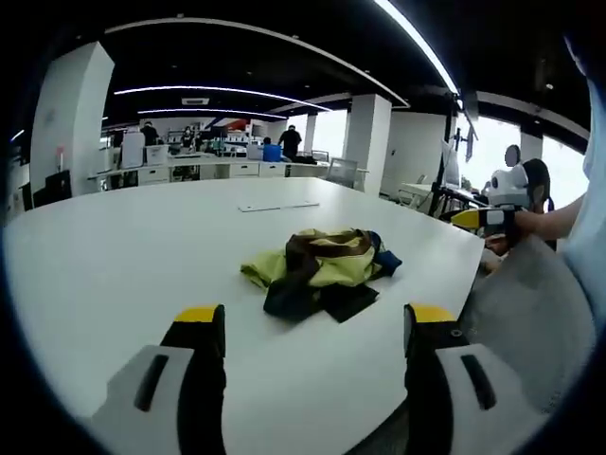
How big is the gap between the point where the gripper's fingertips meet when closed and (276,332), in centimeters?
11.6

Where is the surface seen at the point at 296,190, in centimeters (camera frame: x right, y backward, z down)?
(-7.5, -94.6, -15.2)

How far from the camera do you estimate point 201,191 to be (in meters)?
0.766

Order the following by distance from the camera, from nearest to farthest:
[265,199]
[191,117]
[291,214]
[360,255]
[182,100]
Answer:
[360,255] → [291,214] → [265,199] → [182,100] → [191,117]

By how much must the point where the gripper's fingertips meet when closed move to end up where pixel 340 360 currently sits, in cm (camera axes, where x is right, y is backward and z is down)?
(3.2, -4.8, 9.6)

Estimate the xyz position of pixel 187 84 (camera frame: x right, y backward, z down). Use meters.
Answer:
(-2.900, -3.132, -3.186)

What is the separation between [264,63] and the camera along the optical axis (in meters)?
2.924

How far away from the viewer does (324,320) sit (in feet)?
0.752

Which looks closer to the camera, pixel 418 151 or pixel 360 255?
pixel 360 255

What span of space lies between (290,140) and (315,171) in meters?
2.097

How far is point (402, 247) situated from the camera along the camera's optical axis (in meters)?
0.461

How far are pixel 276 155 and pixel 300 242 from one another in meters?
2.654

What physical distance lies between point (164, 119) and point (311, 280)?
731.1 cm

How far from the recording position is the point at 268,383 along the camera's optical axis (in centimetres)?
13.8

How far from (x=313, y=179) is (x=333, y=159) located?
2.001 metres

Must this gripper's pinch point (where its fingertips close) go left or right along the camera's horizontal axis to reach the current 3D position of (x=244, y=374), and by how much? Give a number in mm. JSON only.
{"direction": "left", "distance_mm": 62}

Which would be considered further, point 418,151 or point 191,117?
point 191,117

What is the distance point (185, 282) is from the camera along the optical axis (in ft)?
0.810

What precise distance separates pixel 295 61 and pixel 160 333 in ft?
13.587

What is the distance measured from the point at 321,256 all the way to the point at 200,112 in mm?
7213

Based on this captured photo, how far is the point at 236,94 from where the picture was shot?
4.742 m

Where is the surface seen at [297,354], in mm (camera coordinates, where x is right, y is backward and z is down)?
(-16, -178, 140)

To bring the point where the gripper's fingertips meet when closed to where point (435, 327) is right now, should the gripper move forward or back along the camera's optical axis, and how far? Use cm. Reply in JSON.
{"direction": "back", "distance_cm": 4.8}

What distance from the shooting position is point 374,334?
211 mm

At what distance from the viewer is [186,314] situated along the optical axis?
83 millimetres

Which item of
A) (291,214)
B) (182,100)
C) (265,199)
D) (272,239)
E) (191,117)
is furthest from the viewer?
(191,117)

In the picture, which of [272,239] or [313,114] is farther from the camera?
[313,114]
